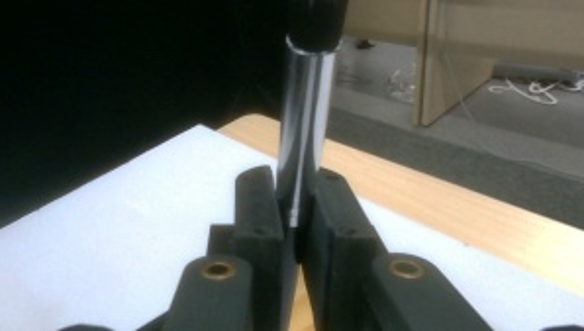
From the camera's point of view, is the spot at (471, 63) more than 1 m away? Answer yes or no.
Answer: yes
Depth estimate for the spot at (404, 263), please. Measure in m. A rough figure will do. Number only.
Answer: 0.07
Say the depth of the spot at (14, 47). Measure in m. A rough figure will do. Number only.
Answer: 0.84
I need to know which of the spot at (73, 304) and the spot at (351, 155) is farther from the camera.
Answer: spot at (351, 155)
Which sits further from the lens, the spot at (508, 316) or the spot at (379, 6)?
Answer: spot at (379, 6)
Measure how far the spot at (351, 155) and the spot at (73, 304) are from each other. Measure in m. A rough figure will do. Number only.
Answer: 0.35
